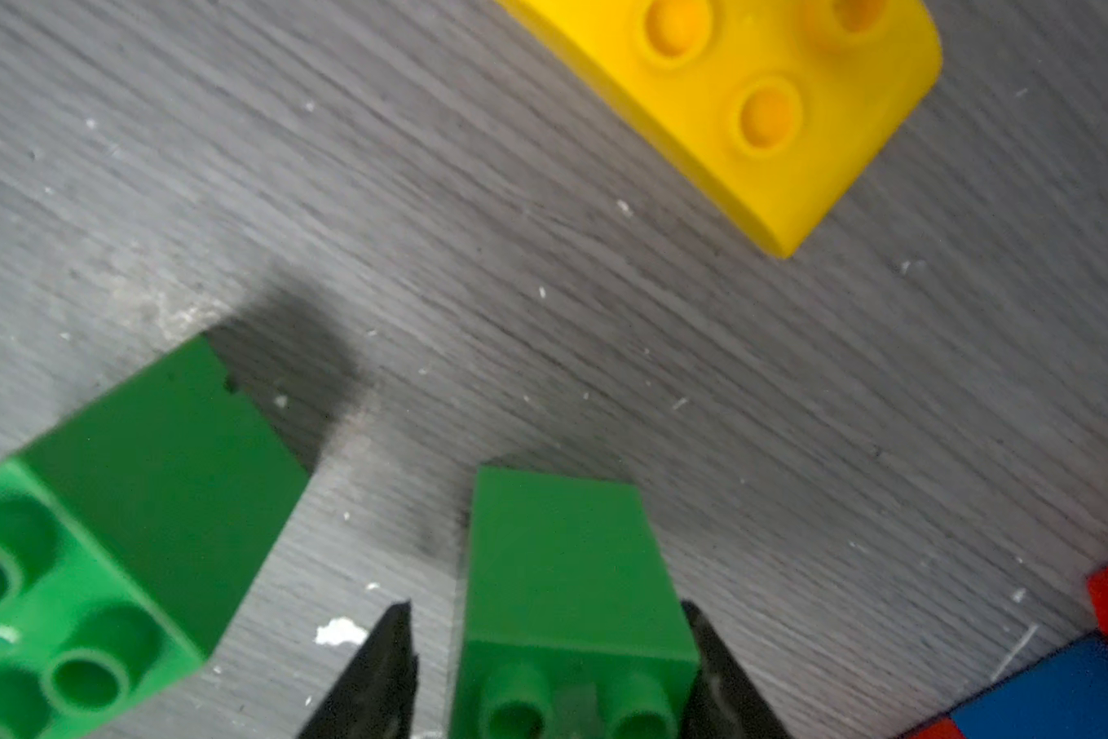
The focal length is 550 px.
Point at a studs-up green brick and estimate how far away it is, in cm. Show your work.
Position in the image: (576, 639)
Edges: (462, 634), (698, 661)
Apparent size = sqrt((698 - 462)**2 + (661 - 634)**2) = 238 px
True size ~ 3.0 cm
Depth = focal length * true size / apparent size = 550 * 3.0 / 238 = 6.9 cm
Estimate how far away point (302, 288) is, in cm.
9.2
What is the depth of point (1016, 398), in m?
0.107
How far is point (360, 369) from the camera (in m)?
0.096
